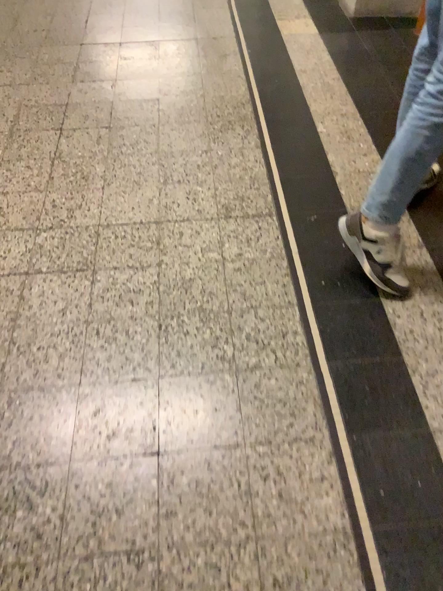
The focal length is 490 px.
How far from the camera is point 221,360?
1298 millimetres

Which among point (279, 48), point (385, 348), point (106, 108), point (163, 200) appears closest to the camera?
point (385, 348)

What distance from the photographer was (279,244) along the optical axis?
1.58 metres

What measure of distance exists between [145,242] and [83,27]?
178 cm

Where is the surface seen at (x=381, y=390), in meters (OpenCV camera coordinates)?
(0.40, 0.25, 1.24)

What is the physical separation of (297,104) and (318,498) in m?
1.69

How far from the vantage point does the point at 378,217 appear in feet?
4.38

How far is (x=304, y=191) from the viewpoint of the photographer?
69.3 inches

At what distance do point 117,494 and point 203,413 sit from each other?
0.27 metres

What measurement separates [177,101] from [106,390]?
4.78 feet

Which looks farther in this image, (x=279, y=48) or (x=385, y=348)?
(x=279, y=48)

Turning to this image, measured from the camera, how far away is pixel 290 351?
1.32m

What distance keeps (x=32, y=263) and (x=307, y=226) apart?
0.90 meters

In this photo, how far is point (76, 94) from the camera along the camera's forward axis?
224 cm

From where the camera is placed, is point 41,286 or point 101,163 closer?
point 41,286

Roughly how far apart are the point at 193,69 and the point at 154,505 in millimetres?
2046

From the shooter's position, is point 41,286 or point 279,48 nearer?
point 41,286

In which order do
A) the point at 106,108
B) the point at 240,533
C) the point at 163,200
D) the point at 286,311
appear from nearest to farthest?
the point at 240,533
the point at 286,311
the point at 163,200
the point at 106,108

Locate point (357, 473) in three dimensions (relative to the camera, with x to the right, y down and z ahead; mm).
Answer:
(308, 413, 1099)

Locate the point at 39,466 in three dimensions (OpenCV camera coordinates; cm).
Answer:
(-41, 40, 112)

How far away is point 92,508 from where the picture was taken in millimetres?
1057

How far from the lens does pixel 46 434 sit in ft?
3.85

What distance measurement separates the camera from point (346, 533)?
102 cm
